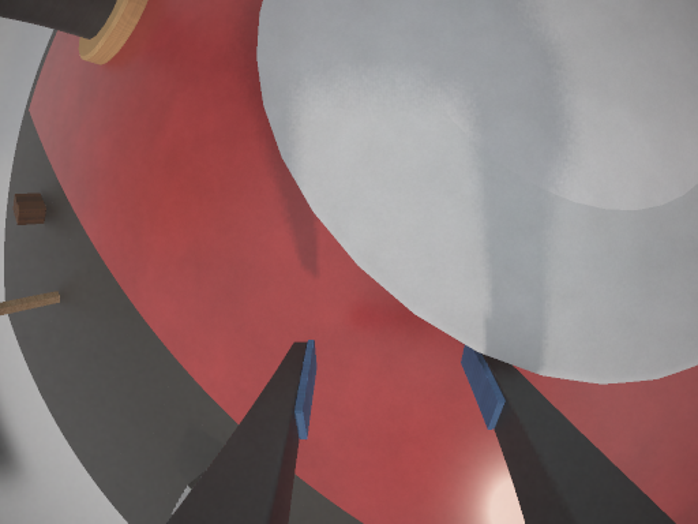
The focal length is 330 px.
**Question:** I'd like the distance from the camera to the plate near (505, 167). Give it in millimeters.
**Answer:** I'd estimate 100mm.

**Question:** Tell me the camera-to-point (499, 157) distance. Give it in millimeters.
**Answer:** The depth is 100mm.

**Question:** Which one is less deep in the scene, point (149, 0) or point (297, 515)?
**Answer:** Point (149, 0) is the nearer one.

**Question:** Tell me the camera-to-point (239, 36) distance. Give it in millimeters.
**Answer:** Somewhere near 136mm.

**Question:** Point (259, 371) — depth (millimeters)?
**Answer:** 152mm or so.

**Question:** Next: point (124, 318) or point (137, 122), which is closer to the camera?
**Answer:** That would be point (137, 122).

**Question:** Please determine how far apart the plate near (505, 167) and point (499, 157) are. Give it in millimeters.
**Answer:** Straight line: 4mm.

